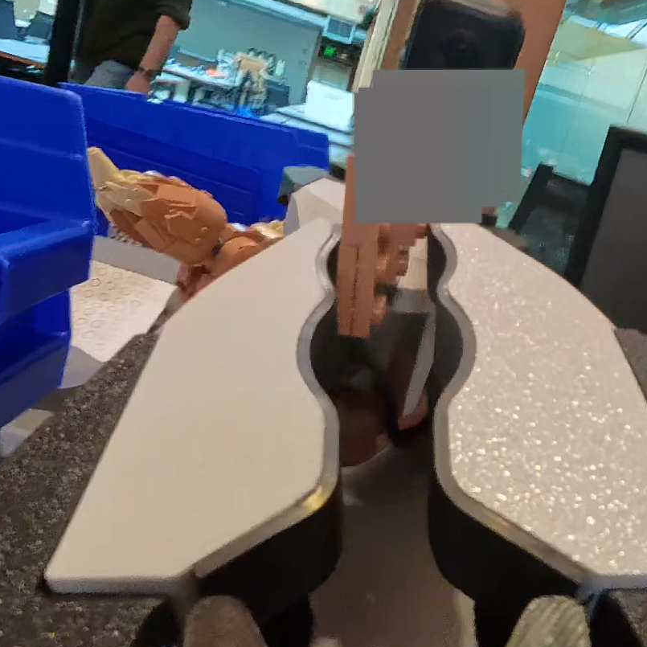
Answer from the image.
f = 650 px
How far is the point at (517,503) from where the picture was taken? Use a full sentence.
The depth of the point at (517,503) is 7.0 cm.
Along the viewing direction, how far away is the point at (74,179)? Use a full sentence.
Seen from the camera, the point at (74,179) lies at a depth of 27.6 cm.
How far do you reckon the point at (517,503) is from the point at (595,523)? Use a full sentence.
Going straight from the point at (517,503) to the point at (595,523) covers 0.8 cm.
Depth-wise, the point at (221,117) or the point at (595,523): which comes first? Use a full sentence.
Measured from the camera, the closer of the point at (221,117) and the point at (595,523) is the point at (595,523).
Tell me which of the point at (552,206) and the point at (10,386) is more distant from the lens. Use a full sentence.
Of the point at (552,206) and the point at (10,386), the more distant from the viewpoint is the point at (552,206).
Estimate how far from the lens the point at (481,491) is. Use a full sentence.
Relative to the camera, the point at (481,491) sits at a depth of 7.2 cm.
Measure the point at (481,491) to the point at (552,206), straight line. Use a full sentence.
The direct distance between the point at (481,491) and the point at (552,206) works out to 173.4 cm.
